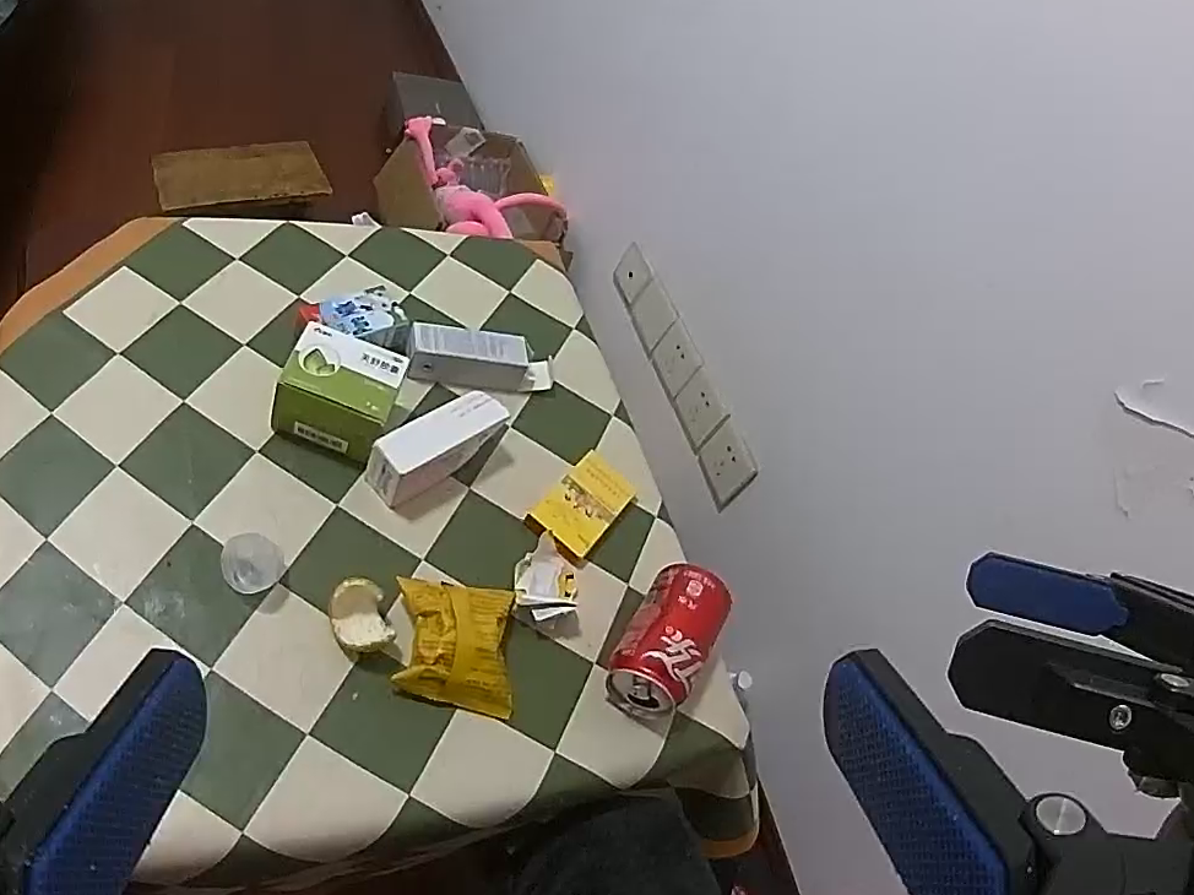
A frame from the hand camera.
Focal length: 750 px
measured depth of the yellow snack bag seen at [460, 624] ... 18.9 inches
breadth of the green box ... 3.4 inches
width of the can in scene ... 2.4 inches
